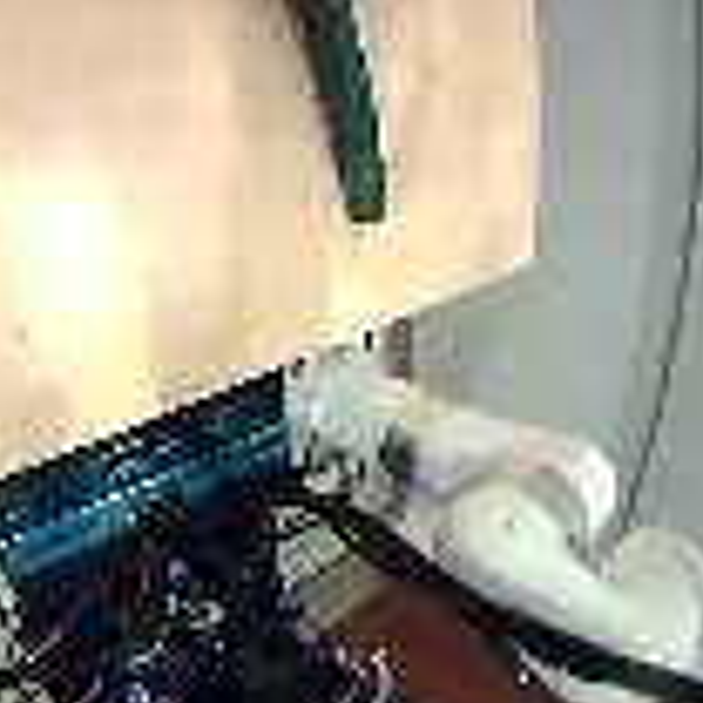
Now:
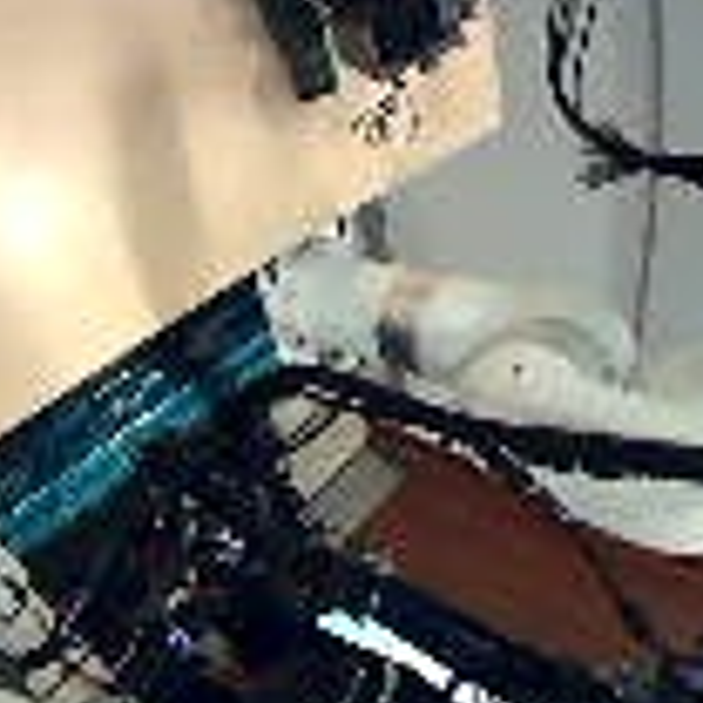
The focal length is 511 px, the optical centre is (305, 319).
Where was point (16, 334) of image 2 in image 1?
[59, 381]
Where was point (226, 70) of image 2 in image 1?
[288, 187]
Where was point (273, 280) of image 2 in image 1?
[297, 377]
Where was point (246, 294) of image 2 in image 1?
[269, 386]
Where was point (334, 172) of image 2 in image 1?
[370, 291]
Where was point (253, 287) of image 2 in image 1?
[277, 380]
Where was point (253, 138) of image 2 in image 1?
[301, 250]
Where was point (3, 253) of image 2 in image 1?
[64, 311]
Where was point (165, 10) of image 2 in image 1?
[246, 125]
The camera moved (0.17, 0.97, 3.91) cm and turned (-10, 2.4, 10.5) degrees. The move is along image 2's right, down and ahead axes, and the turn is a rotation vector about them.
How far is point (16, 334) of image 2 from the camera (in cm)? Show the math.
Same point in image 1: (59, 381)
Lens distortion: too large to triangulate
Depth by eye ≈ 30.3 cm
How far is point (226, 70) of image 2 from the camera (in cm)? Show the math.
Same point in image 1: (288, 187)
Lens distortion: too large to triangulate
Depth by eye ≈ 36.6 cm
